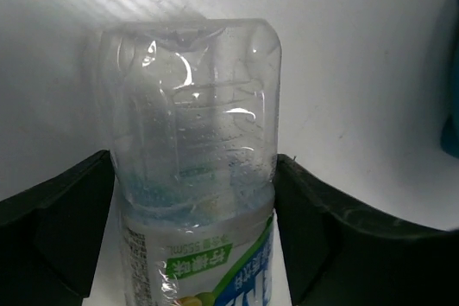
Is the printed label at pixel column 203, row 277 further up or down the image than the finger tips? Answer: down
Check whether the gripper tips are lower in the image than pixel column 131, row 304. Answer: no
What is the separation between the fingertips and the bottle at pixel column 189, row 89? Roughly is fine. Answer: ~3 centimetres
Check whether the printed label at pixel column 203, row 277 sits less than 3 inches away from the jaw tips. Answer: yes
